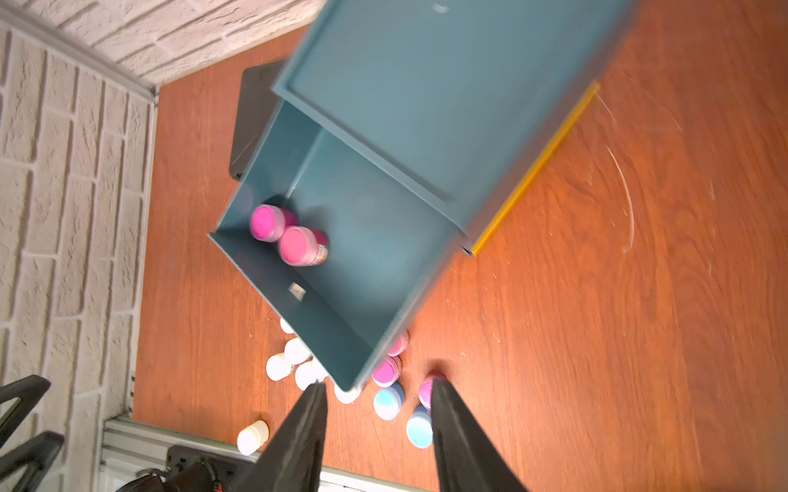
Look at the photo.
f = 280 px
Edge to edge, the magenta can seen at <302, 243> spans 0.04 metres.
